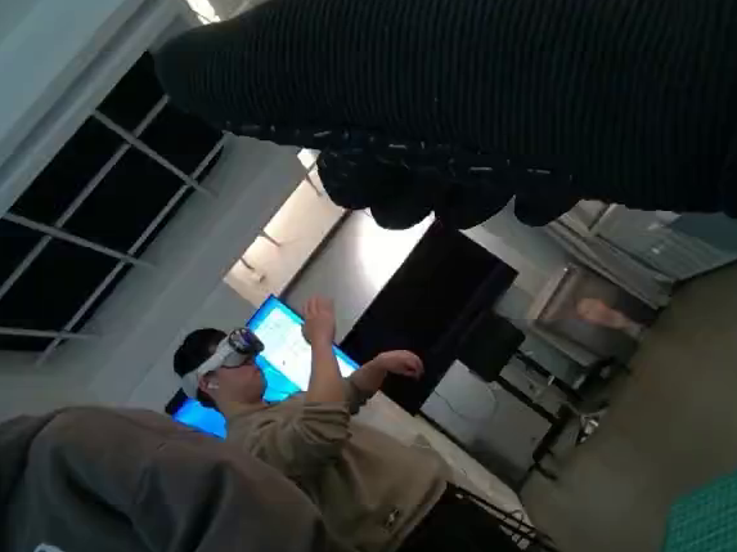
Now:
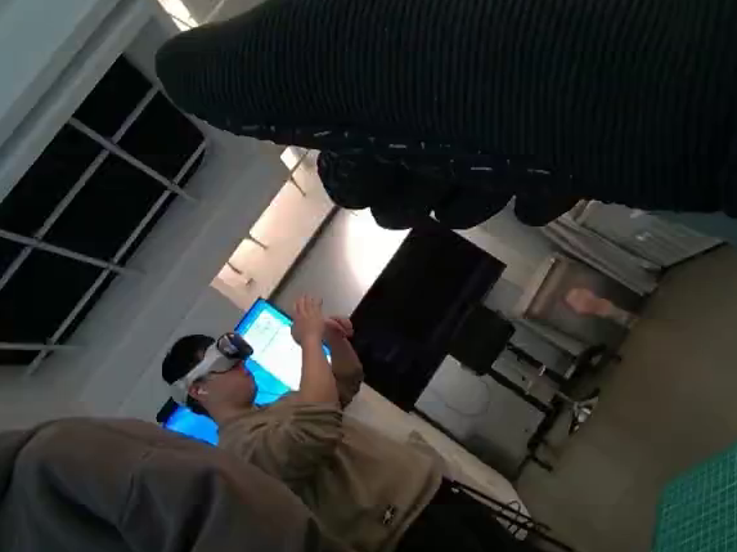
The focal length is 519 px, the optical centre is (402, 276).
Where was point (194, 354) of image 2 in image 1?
[206, 348]
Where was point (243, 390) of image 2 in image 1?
[253, 386]
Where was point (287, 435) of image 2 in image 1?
[294, 433]
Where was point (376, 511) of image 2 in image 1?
[379, 513]
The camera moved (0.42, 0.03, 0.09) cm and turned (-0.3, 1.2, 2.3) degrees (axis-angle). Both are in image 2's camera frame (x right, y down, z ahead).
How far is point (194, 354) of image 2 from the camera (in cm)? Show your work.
In image 1: (206, 348)
Lens distortion: small
With the camera's turn undone = (206, 348) rotated by (0.3, -1.2, -2.3) degrees = (197, 354)
Parallax in x = 197 − 194 = 3 px, too small to triangulate
Depth by eye ≈ 121.0 cm
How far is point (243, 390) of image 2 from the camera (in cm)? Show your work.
In image 1: (253, 386)
Lens distortion: small
With the camera's turn undone = (253, 386) rotated by (0.3, -1.2, -2.3) degrees = (246, 390)
Parallax in x = 246 − 243 = 3 px, too small to triangulate
Depth by eye ≈ 122.1 cm
